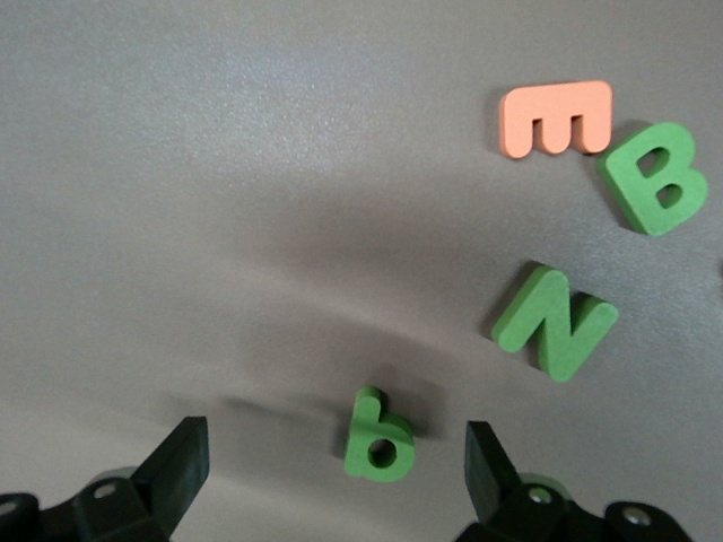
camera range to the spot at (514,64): 13 cm
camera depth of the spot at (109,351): 16 cm
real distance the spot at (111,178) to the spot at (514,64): 14 cm
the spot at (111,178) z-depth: 15 cm
